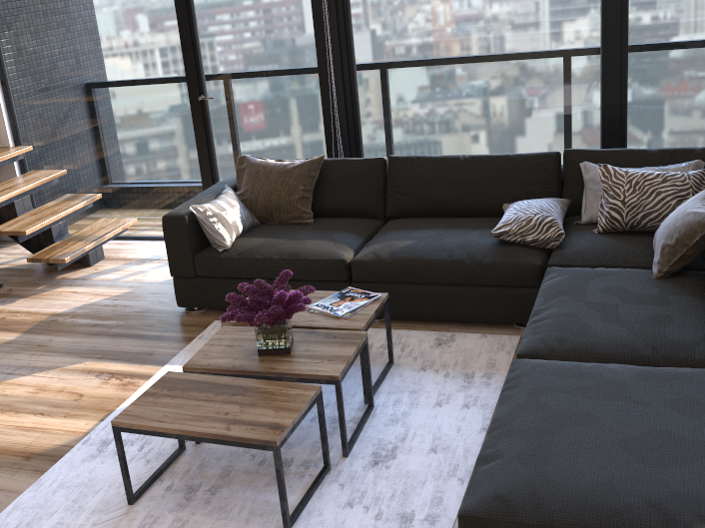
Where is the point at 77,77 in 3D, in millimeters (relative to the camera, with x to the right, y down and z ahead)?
(-1935, -1316, 6131)

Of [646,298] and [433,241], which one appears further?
[433,241]

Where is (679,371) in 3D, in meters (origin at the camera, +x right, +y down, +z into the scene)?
(1.10, 0.36, 3.07)

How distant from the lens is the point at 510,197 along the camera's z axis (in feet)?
15.9

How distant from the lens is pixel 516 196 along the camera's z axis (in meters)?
4.83

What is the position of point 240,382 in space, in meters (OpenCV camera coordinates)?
(-0.42, 0.44, 3.28)

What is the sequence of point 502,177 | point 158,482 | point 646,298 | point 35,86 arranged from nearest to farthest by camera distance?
point 158,482 → point 646,298 → point 502,177 → point 35,86

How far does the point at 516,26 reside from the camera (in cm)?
514

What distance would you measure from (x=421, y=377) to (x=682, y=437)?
4.80 ft

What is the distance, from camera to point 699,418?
2.74m

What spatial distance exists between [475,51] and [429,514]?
122 inches

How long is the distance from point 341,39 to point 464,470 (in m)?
3.10

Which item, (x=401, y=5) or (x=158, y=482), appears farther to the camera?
(x=401, y=5)

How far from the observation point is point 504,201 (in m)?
4.85

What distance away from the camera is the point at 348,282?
458cm

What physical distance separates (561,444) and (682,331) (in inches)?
37.0

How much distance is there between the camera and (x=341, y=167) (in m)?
5.17

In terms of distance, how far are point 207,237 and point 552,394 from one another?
2.46 metres

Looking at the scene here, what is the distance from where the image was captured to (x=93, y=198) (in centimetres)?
624

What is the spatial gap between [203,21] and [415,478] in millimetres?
3638

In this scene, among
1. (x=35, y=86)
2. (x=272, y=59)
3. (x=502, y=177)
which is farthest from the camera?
(x=35, y=86)

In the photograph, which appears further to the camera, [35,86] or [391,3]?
[35,86]

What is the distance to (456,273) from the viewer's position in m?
4.35
